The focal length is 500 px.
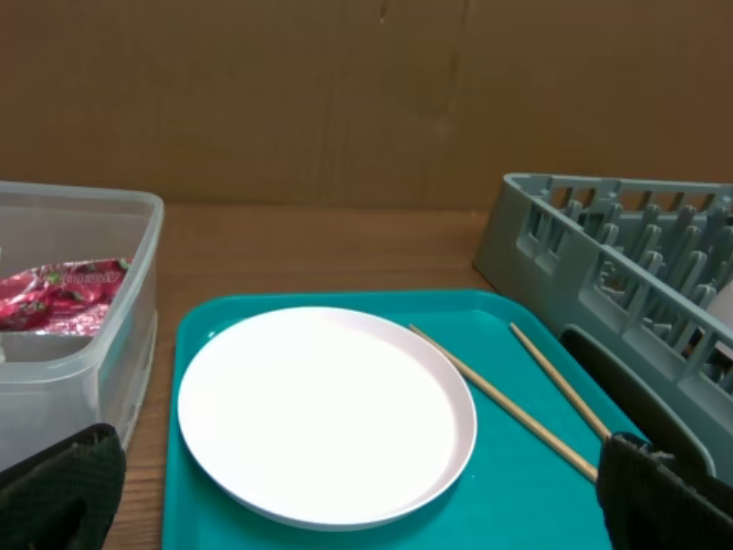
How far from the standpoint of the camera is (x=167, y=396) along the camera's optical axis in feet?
1.070

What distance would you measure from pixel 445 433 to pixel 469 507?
50 mm

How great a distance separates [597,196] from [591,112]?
17.3 cm

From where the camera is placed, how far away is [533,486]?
303 millimetres

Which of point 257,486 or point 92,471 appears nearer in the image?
point 92,471

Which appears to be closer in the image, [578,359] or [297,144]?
[578,359]

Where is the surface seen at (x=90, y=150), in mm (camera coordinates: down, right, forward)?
(-136, -302, 538)

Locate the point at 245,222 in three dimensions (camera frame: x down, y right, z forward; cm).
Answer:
(-6.0, -13.9, 56.6)

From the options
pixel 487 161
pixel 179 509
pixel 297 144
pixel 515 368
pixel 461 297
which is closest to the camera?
pixel 179 509

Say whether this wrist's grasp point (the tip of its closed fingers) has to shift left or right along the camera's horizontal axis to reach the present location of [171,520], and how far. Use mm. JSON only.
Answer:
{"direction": "left", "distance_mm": 93}

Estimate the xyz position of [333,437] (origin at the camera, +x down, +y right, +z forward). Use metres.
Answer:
(0.101, -0.021, 0.308)

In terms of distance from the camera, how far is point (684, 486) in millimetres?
72

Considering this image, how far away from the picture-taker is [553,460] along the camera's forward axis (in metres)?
0.322

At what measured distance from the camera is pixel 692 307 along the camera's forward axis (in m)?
0.326

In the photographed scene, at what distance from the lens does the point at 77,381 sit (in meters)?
0.197

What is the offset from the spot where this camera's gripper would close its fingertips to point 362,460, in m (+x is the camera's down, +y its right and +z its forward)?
(0.077, -0.001, 0.201)

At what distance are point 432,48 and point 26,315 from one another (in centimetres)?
49.0

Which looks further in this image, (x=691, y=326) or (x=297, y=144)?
(x=297, y=144)

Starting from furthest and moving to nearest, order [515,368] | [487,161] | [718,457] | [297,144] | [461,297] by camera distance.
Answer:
[487,161], [297,144], [461,297], [515,368], [718,457]

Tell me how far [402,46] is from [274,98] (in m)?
0.158

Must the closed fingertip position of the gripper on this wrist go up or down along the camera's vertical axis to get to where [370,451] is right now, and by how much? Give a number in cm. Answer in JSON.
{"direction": "down", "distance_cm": 7.4}

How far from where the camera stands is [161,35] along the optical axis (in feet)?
1.637

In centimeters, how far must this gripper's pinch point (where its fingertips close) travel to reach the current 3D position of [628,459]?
4.8

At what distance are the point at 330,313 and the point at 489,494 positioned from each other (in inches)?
6.85

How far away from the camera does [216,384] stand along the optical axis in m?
0.319

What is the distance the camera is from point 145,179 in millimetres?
569

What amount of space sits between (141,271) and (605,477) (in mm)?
238
